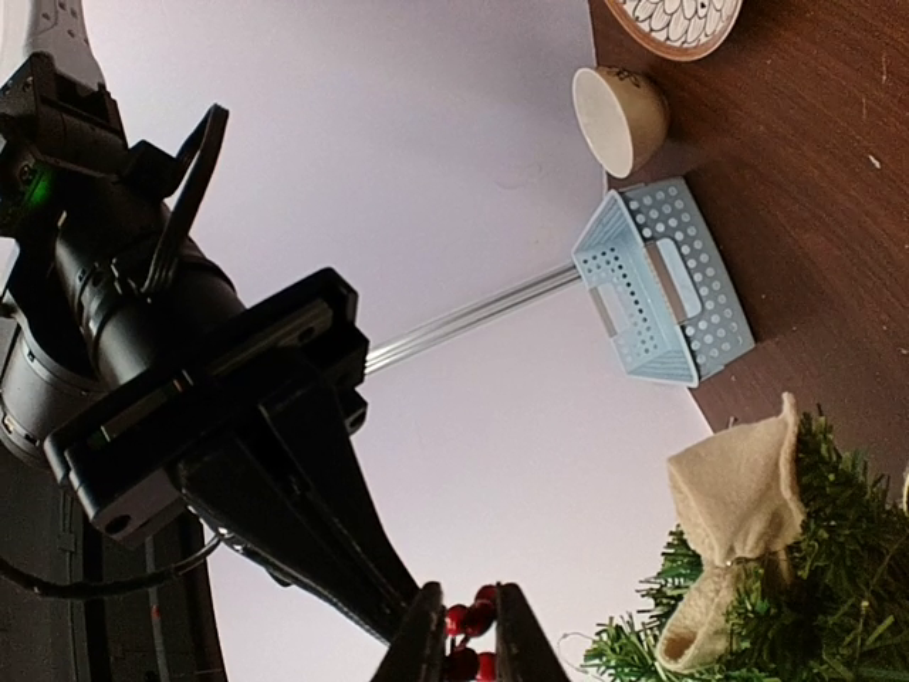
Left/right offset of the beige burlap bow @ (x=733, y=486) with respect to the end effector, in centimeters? 8.5 cm right.
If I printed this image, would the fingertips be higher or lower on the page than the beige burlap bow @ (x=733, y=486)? Lower.
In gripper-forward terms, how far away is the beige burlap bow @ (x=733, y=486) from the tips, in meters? 0.043 m.
